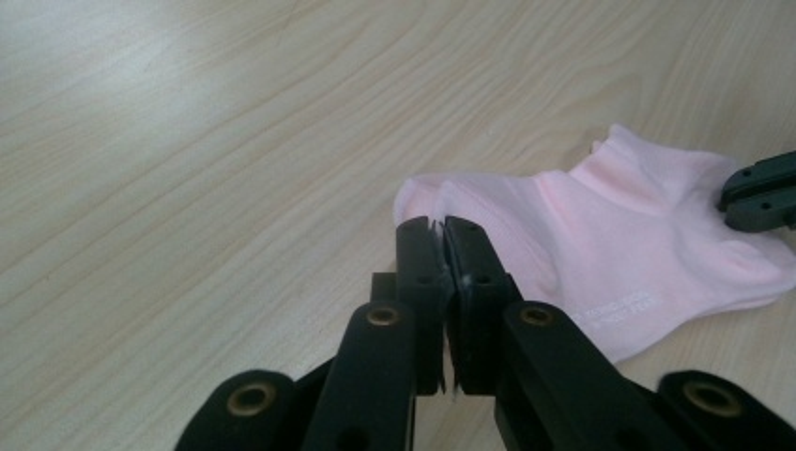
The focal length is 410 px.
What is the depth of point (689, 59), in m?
0.258
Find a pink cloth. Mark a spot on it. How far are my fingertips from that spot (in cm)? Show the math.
Where the fingertips would meet: at (435, 249), depth ≈ 11.2 cm
Pink cloth: at (618, 247), depth ≈ 17.3 cm
Ahead = object depth - fingertip depth = 17.3 - 11.2 = 6.1 cm
Right of the fingertips ≈ 8.5 cm
Down from the fingertips ≈ 0.3 cm
Distance = √(ahead² + right² + down²) = √(6.1² + 8.5² + 0.3²) = 10.5 cm
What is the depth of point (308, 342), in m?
0.142
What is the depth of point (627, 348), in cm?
15.2
